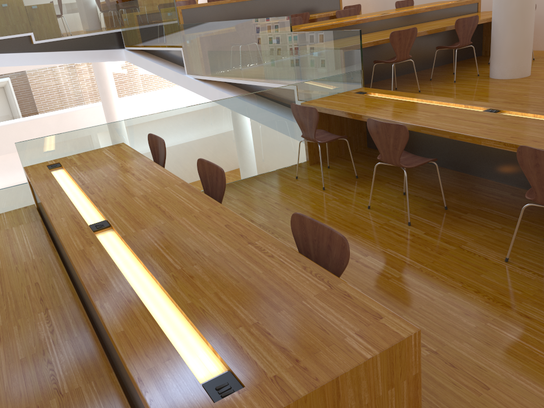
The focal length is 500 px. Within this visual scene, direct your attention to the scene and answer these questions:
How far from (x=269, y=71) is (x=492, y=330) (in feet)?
15.1

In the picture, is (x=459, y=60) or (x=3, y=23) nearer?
(x=459, y=60)

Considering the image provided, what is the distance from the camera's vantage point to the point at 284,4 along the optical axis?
8.60 m

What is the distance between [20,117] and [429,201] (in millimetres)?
12787

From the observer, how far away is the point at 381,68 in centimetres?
638

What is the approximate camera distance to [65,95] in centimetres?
1390

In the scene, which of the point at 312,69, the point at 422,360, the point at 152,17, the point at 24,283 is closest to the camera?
the point at 422,360

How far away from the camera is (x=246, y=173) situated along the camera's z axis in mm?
4673

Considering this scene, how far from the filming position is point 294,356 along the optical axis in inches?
55.7

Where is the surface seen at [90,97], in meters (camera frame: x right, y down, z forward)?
(-5.17, -3.04, 14.25)

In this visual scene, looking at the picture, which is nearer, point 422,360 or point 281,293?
point 281,293

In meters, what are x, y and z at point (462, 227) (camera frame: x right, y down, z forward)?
(1.25, 0.15, 3.29)

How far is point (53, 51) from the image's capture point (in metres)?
9.48

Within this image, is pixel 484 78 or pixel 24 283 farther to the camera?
pixel 484 78

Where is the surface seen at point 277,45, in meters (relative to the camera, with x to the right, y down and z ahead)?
(0.07, -1.87, 5.89)

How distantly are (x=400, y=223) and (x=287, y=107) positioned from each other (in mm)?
1760

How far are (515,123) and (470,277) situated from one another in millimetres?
1145

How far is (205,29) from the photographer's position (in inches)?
280

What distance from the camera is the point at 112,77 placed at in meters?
12.4

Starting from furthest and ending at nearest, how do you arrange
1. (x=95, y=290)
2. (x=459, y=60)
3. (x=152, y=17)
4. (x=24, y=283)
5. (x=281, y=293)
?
(x=152, y=17) → (x=459, y=60) → (x=24, y=283) → (x=95, y=290) → (x=281, y=293)

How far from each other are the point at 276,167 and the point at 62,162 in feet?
6.36

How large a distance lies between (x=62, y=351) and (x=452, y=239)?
2305 mm

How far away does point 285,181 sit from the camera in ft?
14.8
